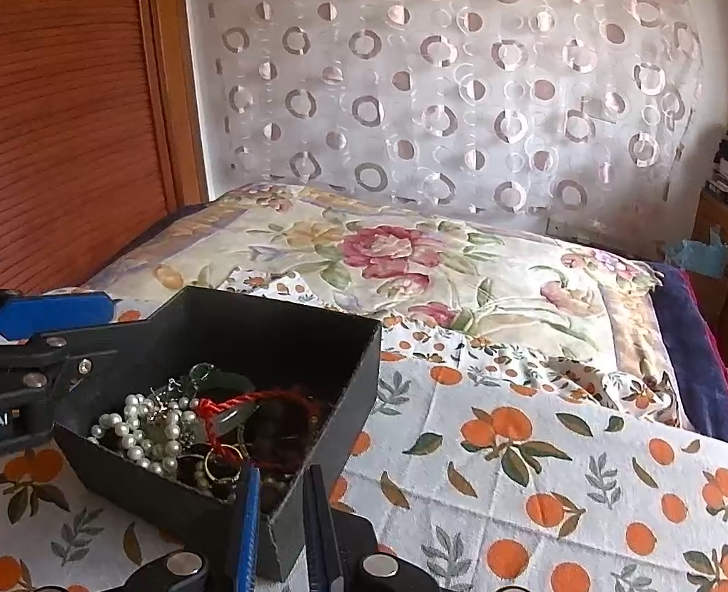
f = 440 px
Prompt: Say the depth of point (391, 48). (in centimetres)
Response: I'd estimate 173.4 centimetres.

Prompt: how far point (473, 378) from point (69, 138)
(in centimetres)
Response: Estimated: 105.1 centimetres.

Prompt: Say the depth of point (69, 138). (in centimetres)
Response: Estimated at 84.4 centimetres.

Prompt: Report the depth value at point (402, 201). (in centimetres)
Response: It's 207.3 centimetres away.

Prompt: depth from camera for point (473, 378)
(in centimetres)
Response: About 27.5 centimetres.

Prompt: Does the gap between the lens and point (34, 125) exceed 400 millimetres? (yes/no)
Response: Yes.

